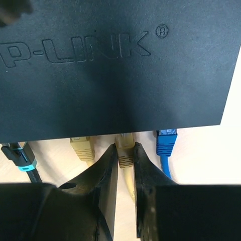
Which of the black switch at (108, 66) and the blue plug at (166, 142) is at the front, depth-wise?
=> black switch
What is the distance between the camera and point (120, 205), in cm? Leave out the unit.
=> 20.9
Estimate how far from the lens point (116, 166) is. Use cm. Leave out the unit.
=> 11.7
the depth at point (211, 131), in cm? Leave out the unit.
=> 14.6
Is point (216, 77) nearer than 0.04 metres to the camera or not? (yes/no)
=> No
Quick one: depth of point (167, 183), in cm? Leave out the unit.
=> 7.7
